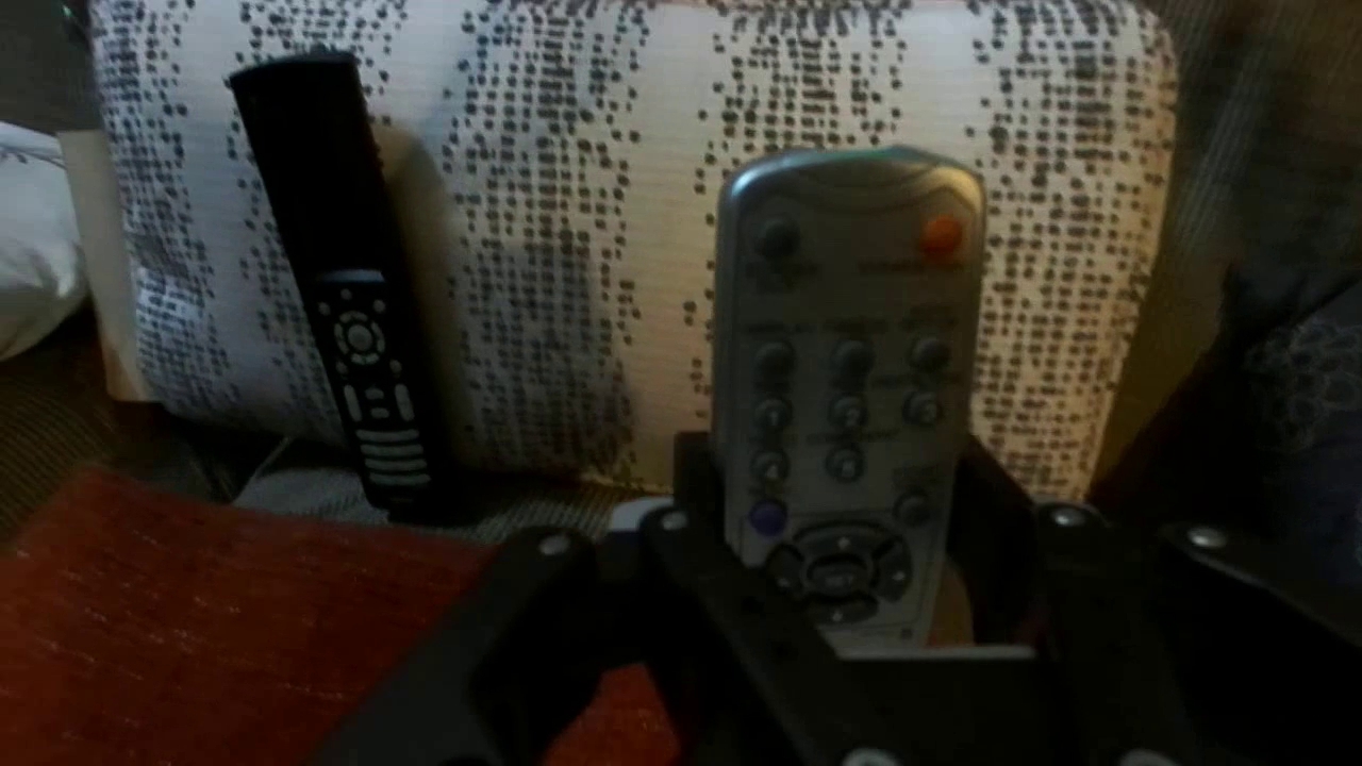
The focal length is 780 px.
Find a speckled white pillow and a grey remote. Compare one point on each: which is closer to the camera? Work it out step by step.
Speckled white pillow: at (579, 110), depth ≈ 35.8 cm
Grey remote: at (848, 267), depth ≈ 13.6 cm
Compare the depths: 13.6 < 35.8
Closer: grey remote
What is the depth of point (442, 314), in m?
0.393
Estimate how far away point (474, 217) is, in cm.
37.2
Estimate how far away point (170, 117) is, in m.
0.403
